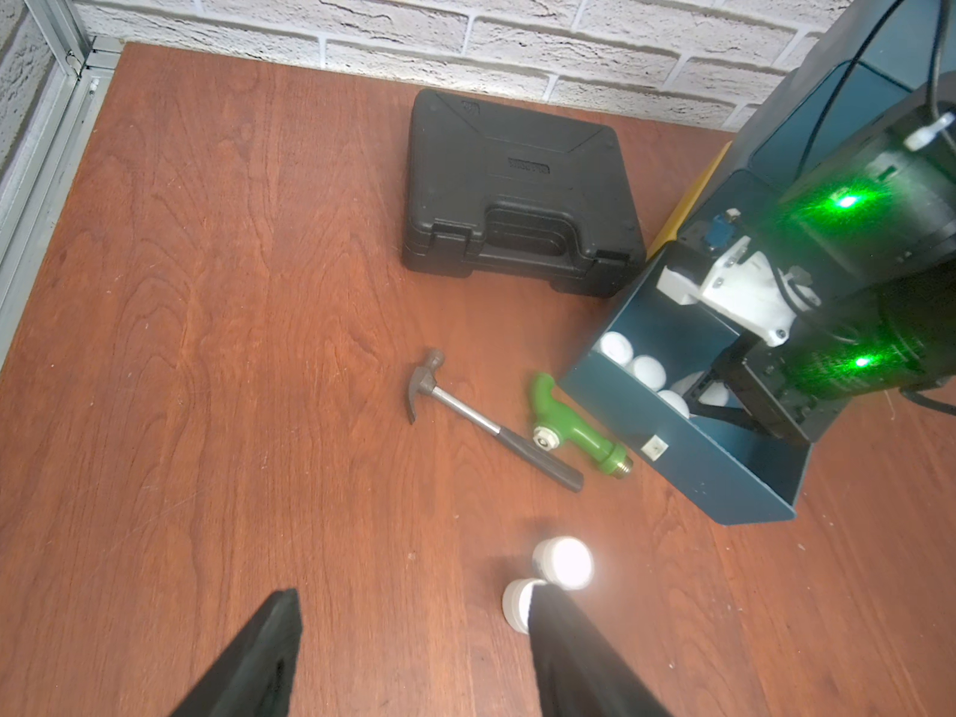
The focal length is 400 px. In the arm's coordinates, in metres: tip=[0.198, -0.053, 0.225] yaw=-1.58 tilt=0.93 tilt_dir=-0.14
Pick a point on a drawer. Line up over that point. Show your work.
Drawer: at (712, 485)
Going straight down, the gripper lands at: (368, 583)
Gap right in the picture ≈ 0.277 m
Gap up in the picture ≈ 0.067 m
Picture right, in the arm's axes = (cos(yaw), sin(yaw)) = (cos(-1.58), sin(-1.58)) = (-0.009, -1.000)
Picture up, in the arm's axes = (-sin(yaw), cos(yaw)) = (1.000, -0.009)
Move = gap right × picture right + gap up × picture up = 0.277 × (-0.009, -1.000) + 0.067 × (1.000, -0.009) = (0.065, -0.278) m
New position = tip + move = (0.198, -0.053) + (0.065, -0.278) = (0.263, -0.331) m
Length of the move = √(0.065² + (-0.278)²) = 0.285 m
Lined up before moving (within 0.02 m)? 0.285 ≥ 0.02, so no
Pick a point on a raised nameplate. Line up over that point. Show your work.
Raised nameplate: at (528, 165)
Going straight down, the gripper lands at: (368, 583)
Gap right in the picture ≈ 0.136 m
Gap up in the picture ≈ 0.347 m
Picture right, in the arm's axes = (cos(yaw), sin(yaw)) = (cos(-1.58), sin(-1.58)) = (-0.009, -1.000)
Picture up, in the arm's axes = (-sin(yaw), cos(yaw)) = (1.000, -0.009)
Move = gap right × picture right + gap up × picture up = 0.136 × (-0.009, -1.000) + 0.347 × (1.000, -0.009) = (0.346, -0.139) m
New position = tip + move = (0.198, -0.053) + (0.346, -0.139) = (0.544, -0.192) m
Length of the move = √(0.346² + (-0.139)²) = 0.373 m
Lined up before moving (within 0.02 m)? 0.373 ≥ 0.02, so no
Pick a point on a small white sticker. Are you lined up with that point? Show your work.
Small white sticker: at (654, 447)
Going straight down, the gripper lands at: (368, 583)
Gap right in the picture ≈ 0.235 m
Gap up in the picture ≈ 0.096 m
Picture right, in the arm's axes = (cos(yaw), sin(yaw)) = (cos(-1.58), sin(-1.58)) = (-0.009, -1.000)
Picture up, in the arm's axes = (-sin(yaw), cos(yaw)) = (1.000, -0.009)
Move = gap right × picture right + gap up × picture up = 0.235 × (-0.009, -1.000) + 0.096 × (1.000, -0.009) = (0.094, -0.236) m
New position = tip + move = (0.198, -0.053) + (0.094, -0.236) = (0.292, -0.289) m
Length of the move = √(0.094² + (-0.236)²) = 0.254 m
Lined up (within 0.02 m)? 0.254 ≥ 0.02, so no
